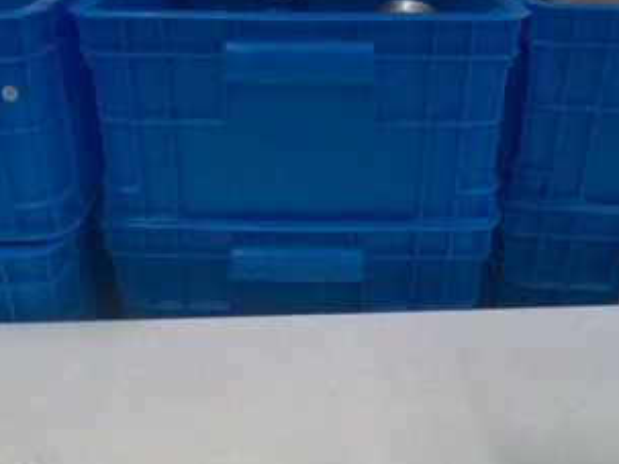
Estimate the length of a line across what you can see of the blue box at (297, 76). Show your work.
Physical span ≈ 28.7 cm
Opposite edges: (94, 76), (503, 76)
Span in the image = 503 − 94 = 409 px
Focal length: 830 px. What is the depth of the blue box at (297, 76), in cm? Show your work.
Depth = focal length × physical span / span in the image = 830 × 28.7 / 409 = 58.2 cm
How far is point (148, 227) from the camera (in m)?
0.633
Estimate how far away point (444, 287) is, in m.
0.668
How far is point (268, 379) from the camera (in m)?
0.548
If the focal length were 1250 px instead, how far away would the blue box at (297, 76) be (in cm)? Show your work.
Depth = focal length × physical span / span in the image = 1250 × 28.7 / 409 = 87.7 cm
